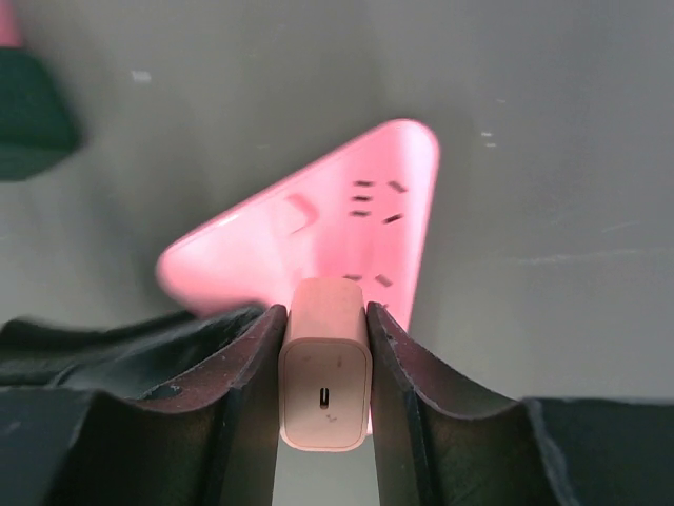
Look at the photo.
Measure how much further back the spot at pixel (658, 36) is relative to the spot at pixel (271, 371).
About 5.7 centimeters.
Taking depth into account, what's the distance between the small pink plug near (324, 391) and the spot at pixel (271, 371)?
About 2.0 centimeters.
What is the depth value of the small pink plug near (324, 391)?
About 11.9 centimeters.
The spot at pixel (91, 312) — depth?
About 27.5 centimeters.
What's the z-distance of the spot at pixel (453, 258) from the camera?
About 20.7 centimeters.
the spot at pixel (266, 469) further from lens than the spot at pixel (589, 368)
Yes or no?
No.
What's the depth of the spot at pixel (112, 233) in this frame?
About 25.5 centimeters.
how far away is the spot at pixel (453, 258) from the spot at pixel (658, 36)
About 12.2 centimeters.
